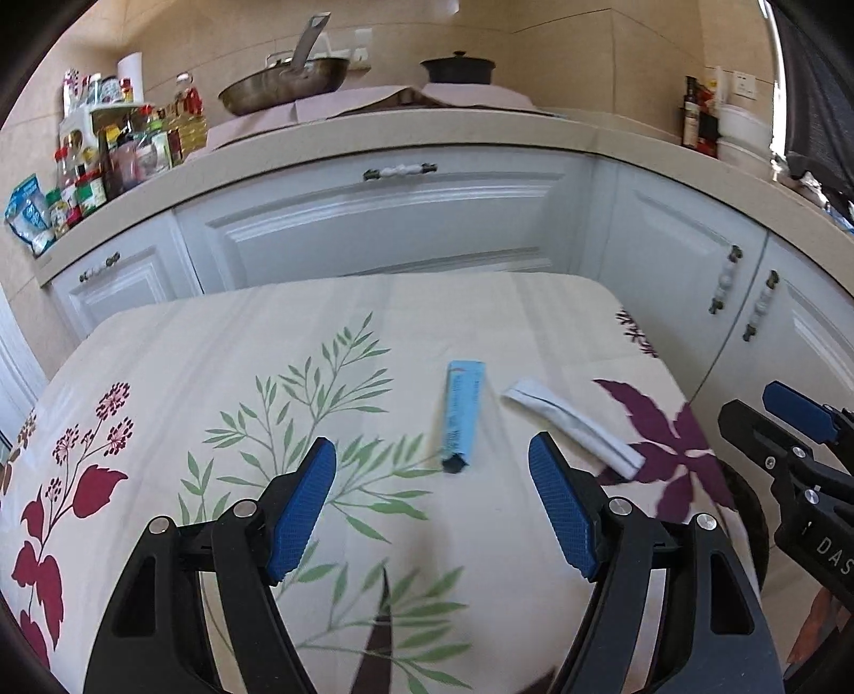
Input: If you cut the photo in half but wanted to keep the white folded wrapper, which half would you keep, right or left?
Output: Right.
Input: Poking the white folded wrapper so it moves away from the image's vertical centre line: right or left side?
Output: Left.
